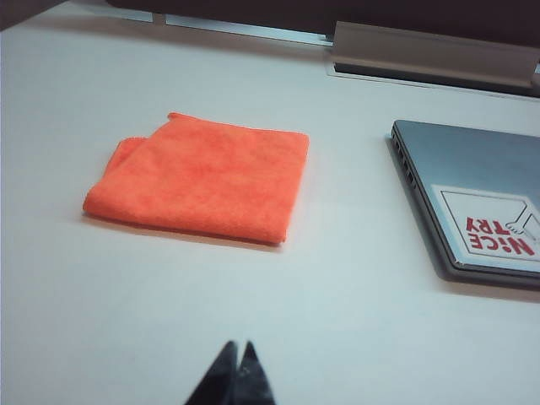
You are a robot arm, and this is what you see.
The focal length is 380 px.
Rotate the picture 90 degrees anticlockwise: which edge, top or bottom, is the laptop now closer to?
top

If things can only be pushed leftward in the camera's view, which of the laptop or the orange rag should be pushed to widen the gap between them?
the orange rag

